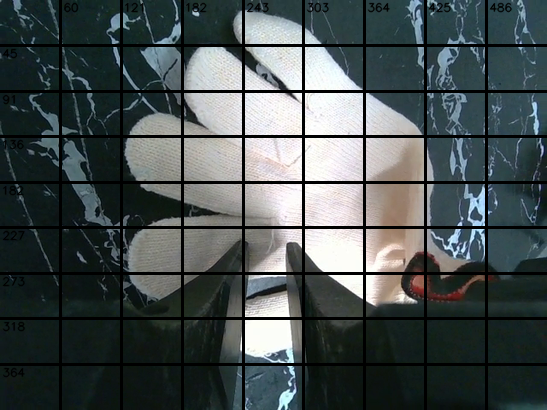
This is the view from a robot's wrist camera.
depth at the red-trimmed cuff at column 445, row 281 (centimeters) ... 16
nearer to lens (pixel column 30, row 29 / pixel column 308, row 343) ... pixel column 308, row 343
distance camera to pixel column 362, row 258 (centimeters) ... 18
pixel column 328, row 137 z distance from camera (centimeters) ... 16
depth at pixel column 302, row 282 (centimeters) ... 10
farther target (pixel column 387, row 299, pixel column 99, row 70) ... pixel column 387, row 299
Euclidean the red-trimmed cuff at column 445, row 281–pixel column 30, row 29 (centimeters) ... 19
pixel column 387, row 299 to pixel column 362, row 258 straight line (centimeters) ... 3
